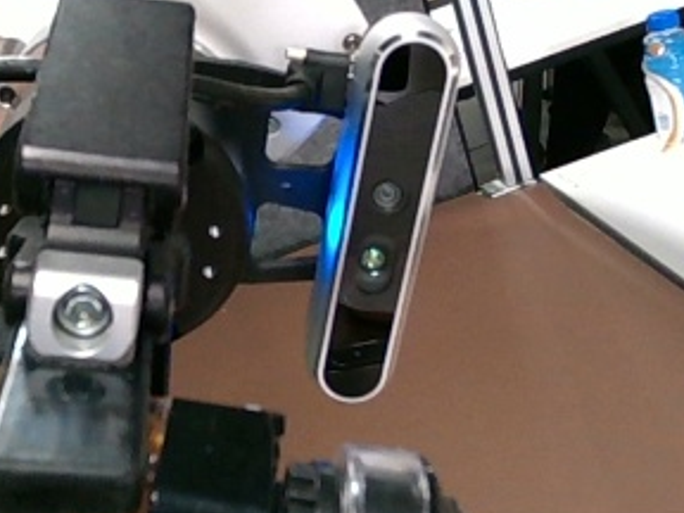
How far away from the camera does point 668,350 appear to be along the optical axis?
0.909m

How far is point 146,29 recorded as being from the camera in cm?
16.4

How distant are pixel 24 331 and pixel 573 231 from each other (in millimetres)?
1106

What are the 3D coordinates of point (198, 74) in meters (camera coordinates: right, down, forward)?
(-0.034, -0.043, 0.214)

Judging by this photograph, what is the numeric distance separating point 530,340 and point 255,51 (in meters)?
0.793

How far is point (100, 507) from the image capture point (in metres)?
0.123

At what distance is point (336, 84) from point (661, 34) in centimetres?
115.4

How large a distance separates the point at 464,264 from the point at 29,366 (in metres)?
1.077

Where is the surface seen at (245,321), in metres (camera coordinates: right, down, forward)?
(-0.129, 0.085, 1.220)

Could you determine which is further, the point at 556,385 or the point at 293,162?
the point at 556,385

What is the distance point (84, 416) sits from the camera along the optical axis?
129mm

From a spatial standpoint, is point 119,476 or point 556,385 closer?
point 119,476

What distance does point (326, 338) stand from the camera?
229 mm

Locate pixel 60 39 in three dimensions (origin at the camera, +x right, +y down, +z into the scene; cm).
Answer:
(-5.0, -3.8, 15.7)

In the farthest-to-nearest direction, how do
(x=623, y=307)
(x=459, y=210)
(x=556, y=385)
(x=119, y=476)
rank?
1. (x=459, y=210)
2. (x=623, y=307)
3. (x=556, y=385)
4. (x=119, y=476)

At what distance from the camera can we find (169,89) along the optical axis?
0.153 m

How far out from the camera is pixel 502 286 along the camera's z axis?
111.4 centimetres

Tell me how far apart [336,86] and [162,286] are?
9.5 cm

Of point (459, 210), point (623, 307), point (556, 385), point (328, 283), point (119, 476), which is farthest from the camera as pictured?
point (459, 210)

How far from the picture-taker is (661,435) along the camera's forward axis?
0.805 m

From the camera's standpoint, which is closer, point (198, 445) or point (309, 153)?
point (198, 445)

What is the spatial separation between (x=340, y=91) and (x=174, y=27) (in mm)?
63

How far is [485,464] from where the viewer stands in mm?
836
